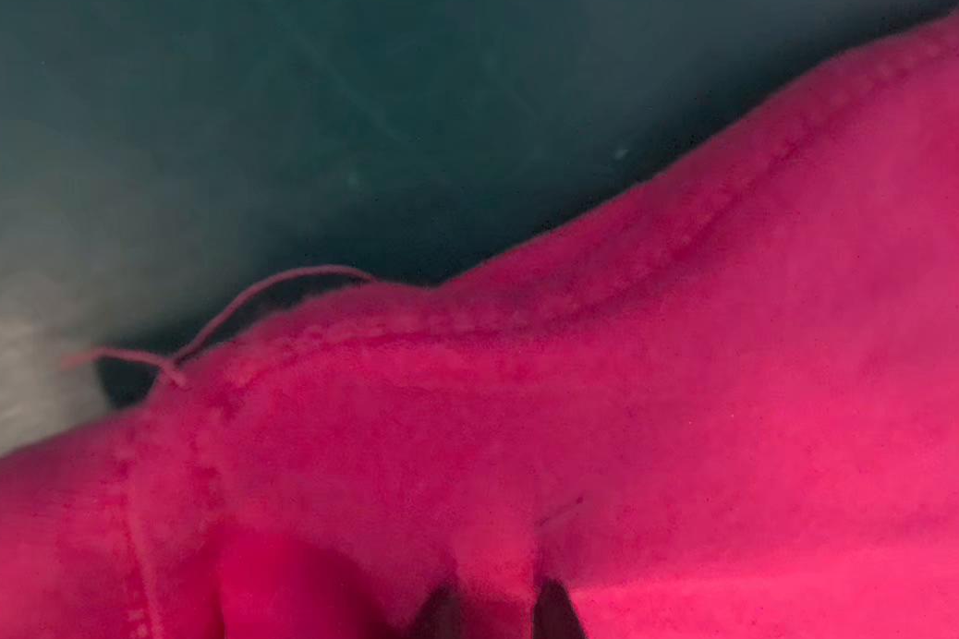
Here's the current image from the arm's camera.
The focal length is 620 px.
The fingertips would come level with the cloth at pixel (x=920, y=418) after a forward move of 2.4 centimetres.
For the arm to point straight at the cloth, its up/down shift in the gripper's own frame is 1.2 centimetres up.
The TCP must translate sideways to align with the cloth, by 7.8 centimetres right.
